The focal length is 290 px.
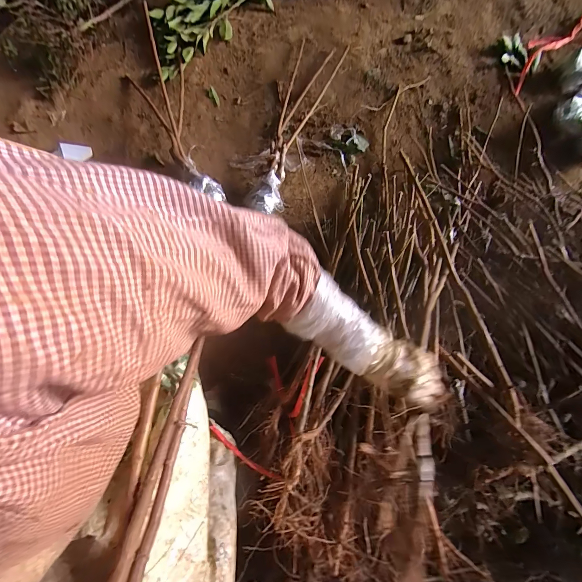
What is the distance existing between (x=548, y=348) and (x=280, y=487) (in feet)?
2.121

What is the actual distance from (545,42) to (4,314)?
4.730 ft

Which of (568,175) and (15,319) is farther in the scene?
(568,175)

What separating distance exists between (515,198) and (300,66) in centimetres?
77.6

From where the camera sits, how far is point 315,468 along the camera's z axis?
1.748 ft

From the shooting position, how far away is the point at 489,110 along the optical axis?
0.898m

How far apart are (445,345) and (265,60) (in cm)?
105.6

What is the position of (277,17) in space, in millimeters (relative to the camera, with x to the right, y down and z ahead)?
(-46, -951, 1007)

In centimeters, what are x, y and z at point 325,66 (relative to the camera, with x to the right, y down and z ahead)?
(11.1, -73.4, 94.6)

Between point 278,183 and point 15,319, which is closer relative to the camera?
point 15,319

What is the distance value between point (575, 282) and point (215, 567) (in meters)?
0.859

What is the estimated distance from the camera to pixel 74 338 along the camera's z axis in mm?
137

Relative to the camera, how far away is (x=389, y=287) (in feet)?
2.181

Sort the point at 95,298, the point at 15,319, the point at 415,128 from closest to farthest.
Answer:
the point at 15,319 < the point at 95,298 < the point at 415,128

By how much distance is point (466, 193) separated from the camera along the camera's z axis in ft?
2.445

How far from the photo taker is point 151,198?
0.216m

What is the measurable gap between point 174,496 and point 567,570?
74.2 cm

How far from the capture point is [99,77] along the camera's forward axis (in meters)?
0.945

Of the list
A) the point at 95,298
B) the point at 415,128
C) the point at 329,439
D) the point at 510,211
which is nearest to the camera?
the point at 95,298

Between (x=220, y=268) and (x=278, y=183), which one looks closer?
(x=220, y=268)

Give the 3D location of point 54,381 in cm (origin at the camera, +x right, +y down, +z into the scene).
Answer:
(-11.0, 4.2, 13.5)

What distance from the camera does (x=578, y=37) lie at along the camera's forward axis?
0.895 metres

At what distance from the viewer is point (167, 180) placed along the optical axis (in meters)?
0.223
